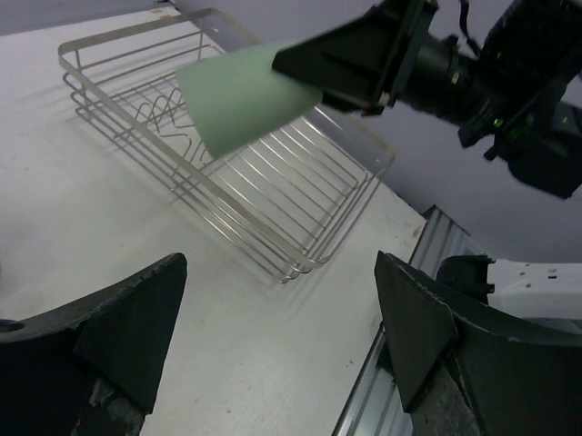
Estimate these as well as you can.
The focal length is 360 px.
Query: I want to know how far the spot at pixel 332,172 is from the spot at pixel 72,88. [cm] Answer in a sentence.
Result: Going straight from the spot at pixel 332,172 to the spot at pixel 72,88 covers 44.0 centimeters.
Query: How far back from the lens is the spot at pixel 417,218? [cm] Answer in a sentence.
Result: Along the camera's viewing axis, the spot at pixel 417,218 is 72.1 centimeters out.
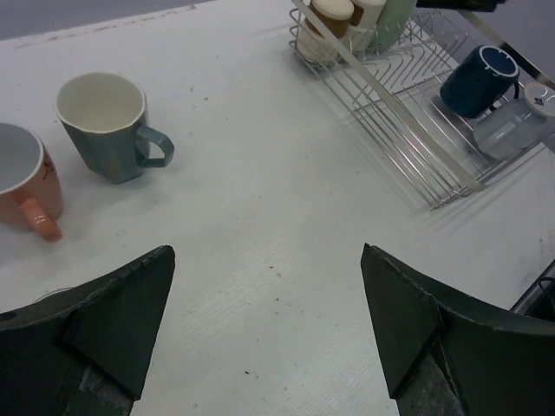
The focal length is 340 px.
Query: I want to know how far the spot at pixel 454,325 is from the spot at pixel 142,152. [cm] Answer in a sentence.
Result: Going straight from the spot at pixel 454,325 to the spot at pixel 142,152 covers 37.0 centimeters.
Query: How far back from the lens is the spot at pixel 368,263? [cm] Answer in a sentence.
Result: Along the camera's viewing axis, the spot at pixel 368,263 is 13.7 centimeters out.
